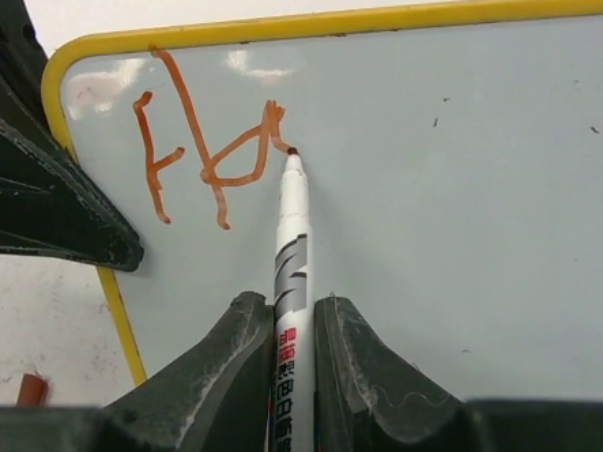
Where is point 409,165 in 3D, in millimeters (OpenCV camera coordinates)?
(32, -18, 177)

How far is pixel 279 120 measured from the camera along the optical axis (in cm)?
17.4

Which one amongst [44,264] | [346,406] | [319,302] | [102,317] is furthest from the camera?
[44,264]

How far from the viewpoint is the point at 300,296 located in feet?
0.440

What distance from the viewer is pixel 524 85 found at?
0.162 m

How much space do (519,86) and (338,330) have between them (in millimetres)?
93

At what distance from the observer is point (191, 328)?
217 mm

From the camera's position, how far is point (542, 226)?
181mm

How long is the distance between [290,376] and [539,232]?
0.105 meters

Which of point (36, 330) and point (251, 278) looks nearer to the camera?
point (251, 278)

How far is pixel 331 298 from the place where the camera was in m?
0.136

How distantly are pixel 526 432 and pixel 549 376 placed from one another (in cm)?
20.1

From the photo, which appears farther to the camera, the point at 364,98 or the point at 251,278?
the point at 251,278

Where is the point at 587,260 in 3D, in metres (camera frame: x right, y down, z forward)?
(0.090, 0.011, 0.185)

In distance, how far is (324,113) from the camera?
172 mm

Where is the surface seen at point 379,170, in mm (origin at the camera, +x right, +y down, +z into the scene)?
(23, -17, 178)

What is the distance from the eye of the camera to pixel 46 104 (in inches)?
7.19

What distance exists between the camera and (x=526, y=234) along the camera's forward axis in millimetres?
183

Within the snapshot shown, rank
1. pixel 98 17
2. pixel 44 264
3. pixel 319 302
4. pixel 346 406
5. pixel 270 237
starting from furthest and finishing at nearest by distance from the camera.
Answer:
pixel 98 17, pixel 44 264, pixel 270 237, pixel 319 302, pixel 346 406

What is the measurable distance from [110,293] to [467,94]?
140 mm

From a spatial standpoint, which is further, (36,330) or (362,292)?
(36,330)

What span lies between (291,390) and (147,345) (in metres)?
0.126

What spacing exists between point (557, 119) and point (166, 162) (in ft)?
0.382
